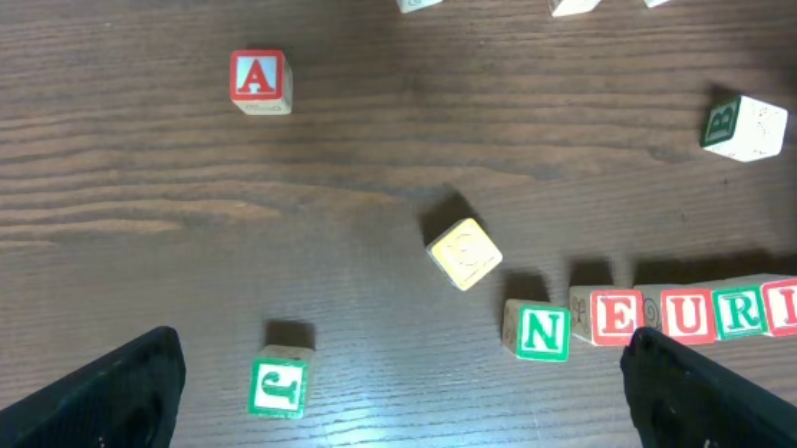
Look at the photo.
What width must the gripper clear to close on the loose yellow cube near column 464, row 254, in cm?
Around 3.2 cm, I'd say.

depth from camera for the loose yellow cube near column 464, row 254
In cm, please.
26.1 cm.

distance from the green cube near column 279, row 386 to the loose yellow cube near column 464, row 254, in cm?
Around 12.3 cm, point to point.

